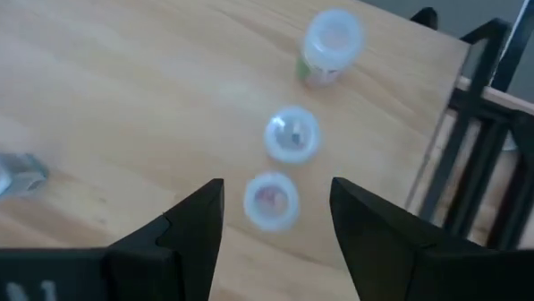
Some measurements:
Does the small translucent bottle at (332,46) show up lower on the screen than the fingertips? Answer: no
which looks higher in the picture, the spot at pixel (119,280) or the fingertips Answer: the fingertips
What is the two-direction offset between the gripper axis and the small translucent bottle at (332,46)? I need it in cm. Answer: right 3.6 centimeters, then up 4.8 centimeters
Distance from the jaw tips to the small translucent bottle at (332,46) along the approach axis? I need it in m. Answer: about 0.081 meters
